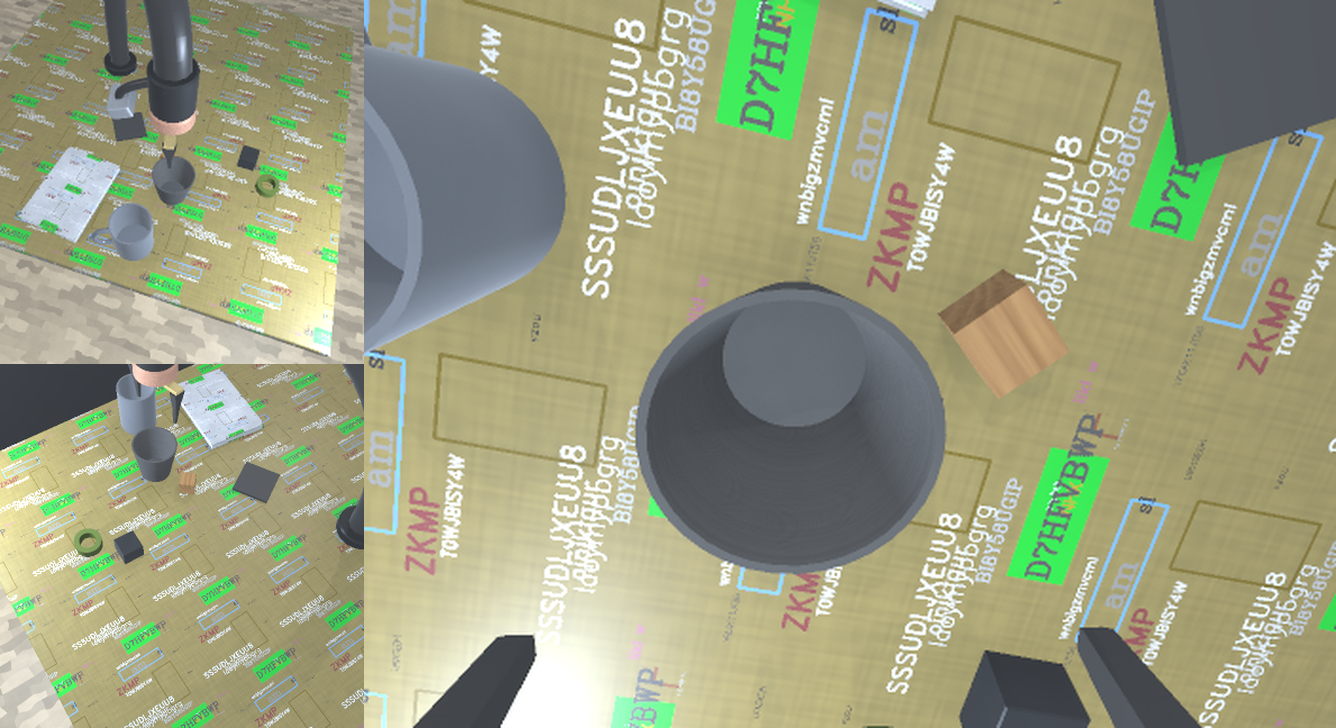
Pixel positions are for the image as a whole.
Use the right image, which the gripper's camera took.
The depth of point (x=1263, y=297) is 28 centimeters.
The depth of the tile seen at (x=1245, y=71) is 25 centimeters.
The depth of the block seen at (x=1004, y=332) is 24 centimeters.
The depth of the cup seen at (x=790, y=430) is 28 centimeters.
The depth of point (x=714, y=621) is 31 centimeters.
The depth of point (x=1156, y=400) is 29 centimeters.
